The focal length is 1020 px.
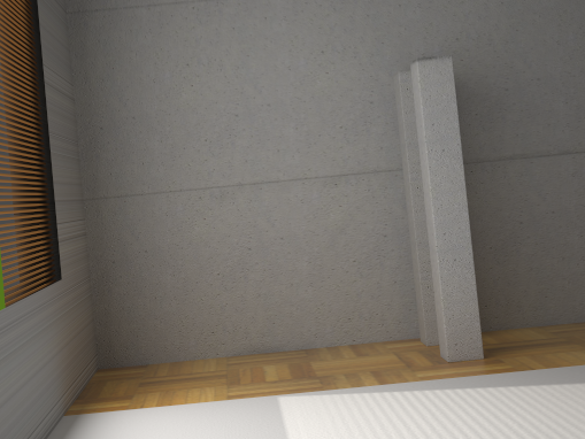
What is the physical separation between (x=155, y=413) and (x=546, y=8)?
3676 mm

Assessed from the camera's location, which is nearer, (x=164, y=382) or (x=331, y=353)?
(x=164, y=382)

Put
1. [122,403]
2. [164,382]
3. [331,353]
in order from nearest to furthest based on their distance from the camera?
[122,403], [164,382], [331,353]

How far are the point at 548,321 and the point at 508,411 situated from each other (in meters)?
2.39

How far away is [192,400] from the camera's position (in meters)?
5.27

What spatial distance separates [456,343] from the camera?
18.7ft

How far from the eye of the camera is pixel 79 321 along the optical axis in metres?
5.94

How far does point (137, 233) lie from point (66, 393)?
150 cm

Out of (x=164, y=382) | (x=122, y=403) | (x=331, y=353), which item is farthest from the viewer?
(x=331, y=353)

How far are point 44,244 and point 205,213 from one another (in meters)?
1.04

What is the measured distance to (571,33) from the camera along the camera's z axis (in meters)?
6.68

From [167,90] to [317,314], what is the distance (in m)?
1.74

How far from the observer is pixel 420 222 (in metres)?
6.28

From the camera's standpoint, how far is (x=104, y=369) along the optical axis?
6.51 metres

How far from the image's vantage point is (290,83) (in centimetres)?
657

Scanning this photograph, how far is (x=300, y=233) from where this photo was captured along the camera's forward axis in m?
6.59

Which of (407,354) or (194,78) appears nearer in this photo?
(407,354)

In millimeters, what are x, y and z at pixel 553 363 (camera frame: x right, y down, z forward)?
(1348, 742, 5423)

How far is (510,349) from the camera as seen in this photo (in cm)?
594

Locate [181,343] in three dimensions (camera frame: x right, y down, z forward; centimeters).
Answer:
(-72, 79, 656)

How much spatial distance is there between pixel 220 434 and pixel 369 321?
2.34 metres

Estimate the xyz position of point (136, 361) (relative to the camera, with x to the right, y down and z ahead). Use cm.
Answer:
(-100, 91, 655)
